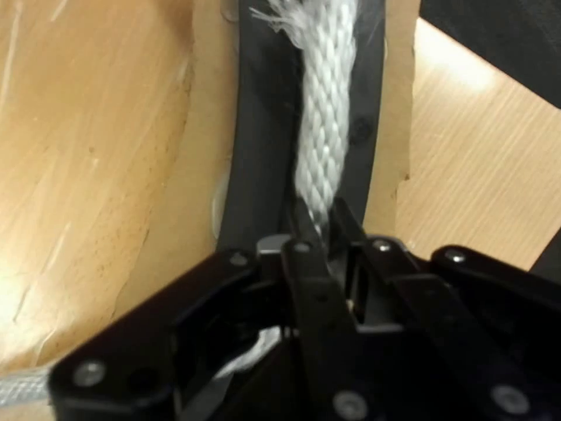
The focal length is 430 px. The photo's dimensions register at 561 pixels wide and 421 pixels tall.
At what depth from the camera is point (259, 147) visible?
0.638 ft

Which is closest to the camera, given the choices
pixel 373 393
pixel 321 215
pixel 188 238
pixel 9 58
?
pixel 373 393

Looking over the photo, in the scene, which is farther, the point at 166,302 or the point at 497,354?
the point at 166,302

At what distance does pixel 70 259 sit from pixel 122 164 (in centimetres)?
7.0

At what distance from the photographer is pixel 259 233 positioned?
19.8cm

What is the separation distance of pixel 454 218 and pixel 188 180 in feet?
0.561

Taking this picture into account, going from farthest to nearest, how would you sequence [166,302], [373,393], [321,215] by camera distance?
[321,215]
[166,302]
[373,393]

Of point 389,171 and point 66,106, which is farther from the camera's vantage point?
point 66,106

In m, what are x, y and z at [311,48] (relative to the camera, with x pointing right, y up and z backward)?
(0.011, 0.059, -0.159)

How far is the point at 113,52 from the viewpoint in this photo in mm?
257

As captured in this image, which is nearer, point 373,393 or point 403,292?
point 373,393

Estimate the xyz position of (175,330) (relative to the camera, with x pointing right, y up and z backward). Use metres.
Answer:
(-0.022, -0.026, -0.090)

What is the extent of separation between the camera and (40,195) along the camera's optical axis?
262 millimetres

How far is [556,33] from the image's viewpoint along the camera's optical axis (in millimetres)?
1151

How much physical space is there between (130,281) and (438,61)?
0.221m

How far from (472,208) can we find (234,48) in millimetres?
178

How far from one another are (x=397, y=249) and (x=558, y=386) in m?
0.053

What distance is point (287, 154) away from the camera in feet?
0.628

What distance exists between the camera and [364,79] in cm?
18.9

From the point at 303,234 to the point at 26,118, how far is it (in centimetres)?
21.4

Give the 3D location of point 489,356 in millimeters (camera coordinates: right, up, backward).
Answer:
(37, -26, -79)

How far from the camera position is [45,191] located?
10.32 inches

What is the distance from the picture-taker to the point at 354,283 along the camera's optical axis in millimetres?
138
